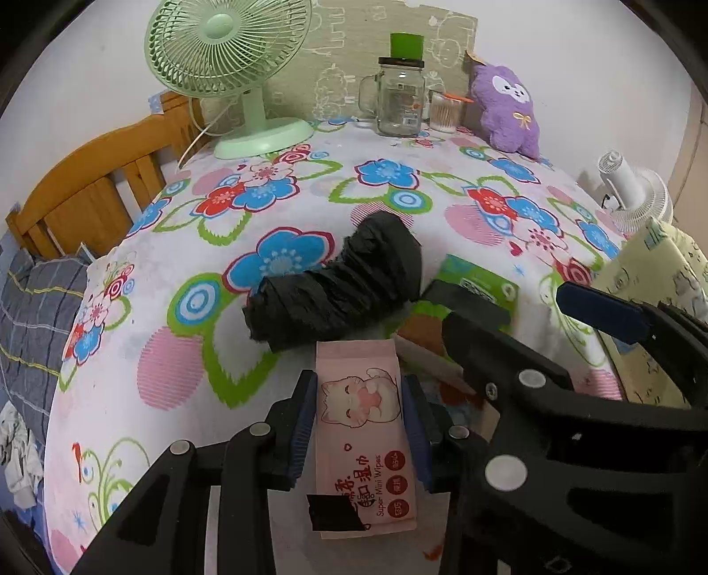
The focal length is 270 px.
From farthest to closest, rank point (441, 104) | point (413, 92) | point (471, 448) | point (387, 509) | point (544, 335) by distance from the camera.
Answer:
1. point (441, 104)
2. point (413, 92)
3. point (544, 335)
4. point (387, 509)
5. point (471, 448)

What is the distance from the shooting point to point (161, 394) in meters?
0.128

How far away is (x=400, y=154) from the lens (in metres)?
0.324

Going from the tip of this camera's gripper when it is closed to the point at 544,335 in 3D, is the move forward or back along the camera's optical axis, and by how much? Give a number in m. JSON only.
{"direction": "forward", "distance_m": 0.024}

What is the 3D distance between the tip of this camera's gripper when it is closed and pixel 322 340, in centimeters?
2.7

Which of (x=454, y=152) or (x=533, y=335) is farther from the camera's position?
(x=454, y=152)

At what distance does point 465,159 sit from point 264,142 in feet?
0.969

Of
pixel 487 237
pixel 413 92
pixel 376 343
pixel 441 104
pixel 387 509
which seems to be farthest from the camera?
pixel 441 104

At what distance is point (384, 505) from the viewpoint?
8.8 cm

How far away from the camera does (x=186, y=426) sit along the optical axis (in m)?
0.119

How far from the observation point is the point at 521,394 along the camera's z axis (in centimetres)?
5.5

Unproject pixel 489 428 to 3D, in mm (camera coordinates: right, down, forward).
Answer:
(69, 62, 121)

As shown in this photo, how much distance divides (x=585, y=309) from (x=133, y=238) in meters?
0.399

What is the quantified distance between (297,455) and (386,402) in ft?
0.162

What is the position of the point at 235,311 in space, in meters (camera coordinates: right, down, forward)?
(-0.079, 0.001, 0.166)

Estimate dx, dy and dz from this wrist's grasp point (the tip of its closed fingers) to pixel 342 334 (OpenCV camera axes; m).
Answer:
(-0.008, -0.022, 0.013)

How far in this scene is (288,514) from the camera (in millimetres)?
97

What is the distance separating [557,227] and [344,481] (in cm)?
31.8

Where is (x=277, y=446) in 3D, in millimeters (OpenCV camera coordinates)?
(-24, 41, 72)

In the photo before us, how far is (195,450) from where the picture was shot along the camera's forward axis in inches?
2.53

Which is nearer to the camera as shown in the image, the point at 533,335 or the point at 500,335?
the point at 500,335

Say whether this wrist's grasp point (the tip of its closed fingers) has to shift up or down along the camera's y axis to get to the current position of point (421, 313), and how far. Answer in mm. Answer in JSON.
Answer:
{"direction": "up", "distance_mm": 32}

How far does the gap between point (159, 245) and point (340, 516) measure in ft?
0.886

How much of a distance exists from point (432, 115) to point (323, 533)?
594 millimetres

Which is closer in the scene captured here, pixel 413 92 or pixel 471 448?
pixel 471 448

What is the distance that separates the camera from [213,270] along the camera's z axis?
189 mm

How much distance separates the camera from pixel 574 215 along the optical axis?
0.858 feet
